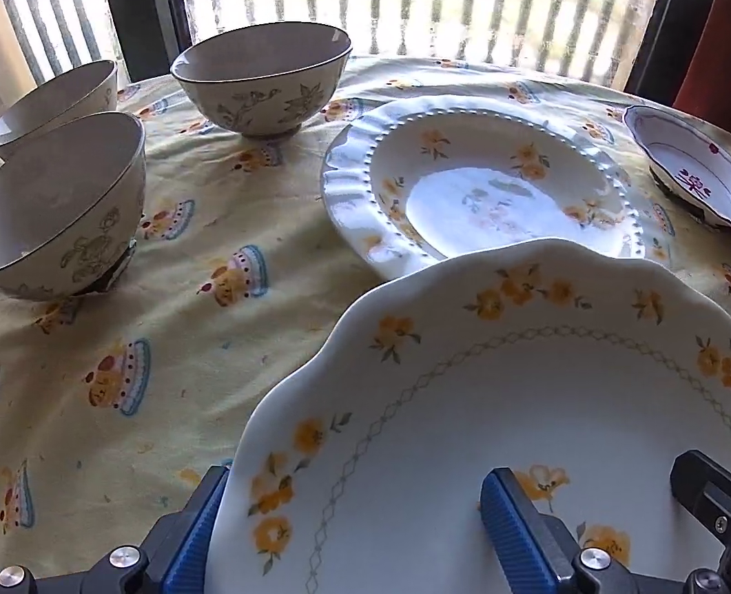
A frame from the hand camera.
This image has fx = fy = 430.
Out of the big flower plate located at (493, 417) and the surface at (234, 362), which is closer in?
The big flower plate located at (493, 417) is nearer.

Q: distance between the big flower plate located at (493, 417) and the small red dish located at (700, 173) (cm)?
approx 39.5 centimetres

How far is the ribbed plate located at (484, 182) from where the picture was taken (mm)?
264 millimetres, roughly.

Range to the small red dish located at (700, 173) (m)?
Approximately 0.319 metres.

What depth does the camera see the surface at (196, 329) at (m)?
The surface at (196, 329) sits about 0.195 metres away.

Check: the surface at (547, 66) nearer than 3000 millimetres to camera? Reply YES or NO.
YES

